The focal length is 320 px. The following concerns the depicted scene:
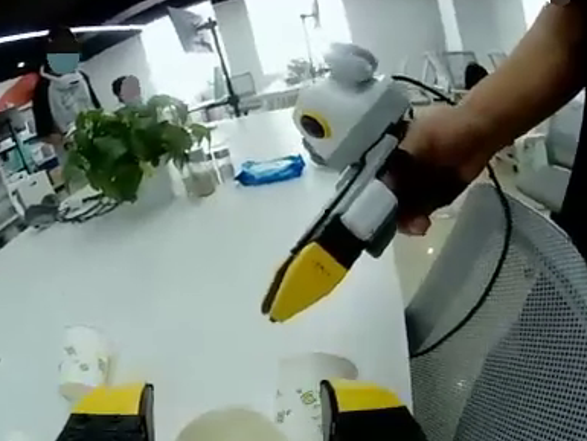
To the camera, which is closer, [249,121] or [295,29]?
[249,121]

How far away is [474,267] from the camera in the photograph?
0.924 ft

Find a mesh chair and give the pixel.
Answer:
(532, 371)

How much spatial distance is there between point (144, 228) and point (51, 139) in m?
1.137

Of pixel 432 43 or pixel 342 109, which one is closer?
pixel 342 109

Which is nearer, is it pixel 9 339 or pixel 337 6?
pixel 9 339

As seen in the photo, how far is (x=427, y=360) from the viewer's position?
29.6cm

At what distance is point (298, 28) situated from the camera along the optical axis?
16.059 ft

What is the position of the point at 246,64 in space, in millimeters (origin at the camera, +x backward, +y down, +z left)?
(-5328, -2827, 759)

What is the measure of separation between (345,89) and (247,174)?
2.009ft

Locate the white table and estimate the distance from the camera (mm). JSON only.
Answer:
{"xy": [182, 280], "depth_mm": 488}

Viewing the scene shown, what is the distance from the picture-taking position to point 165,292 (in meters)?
0.462

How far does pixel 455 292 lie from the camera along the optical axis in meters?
0.301

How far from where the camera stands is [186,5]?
4.768 m

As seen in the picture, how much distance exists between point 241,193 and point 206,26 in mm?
1814

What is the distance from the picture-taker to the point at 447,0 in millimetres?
3523

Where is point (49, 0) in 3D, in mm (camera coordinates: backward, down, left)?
(-2579, -3029, 3015)

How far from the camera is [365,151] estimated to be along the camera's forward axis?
0.226 m

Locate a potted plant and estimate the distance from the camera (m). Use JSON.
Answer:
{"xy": [124, 147], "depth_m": 0.638}

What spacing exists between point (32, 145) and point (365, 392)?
580.5 centimetres
